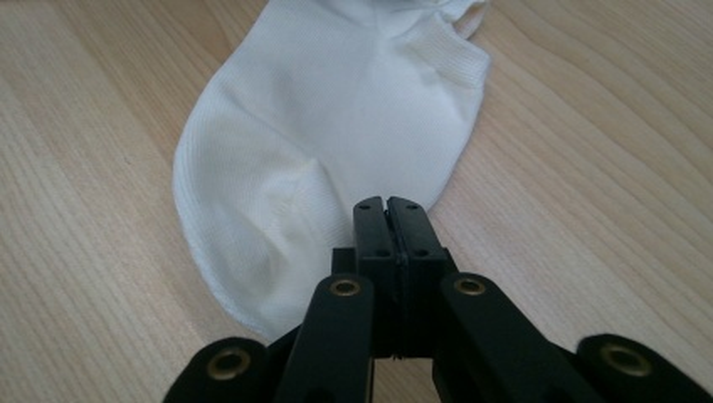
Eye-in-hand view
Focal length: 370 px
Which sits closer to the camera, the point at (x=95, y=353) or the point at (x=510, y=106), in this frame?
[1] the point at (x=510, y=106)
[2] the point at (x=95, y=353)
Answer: 2
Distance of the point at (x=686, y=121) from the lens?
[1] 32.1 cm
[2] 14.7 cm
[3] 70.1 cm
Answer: 2
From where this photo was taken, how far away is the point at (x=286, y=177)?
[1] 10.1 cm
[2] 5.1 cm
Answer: 1
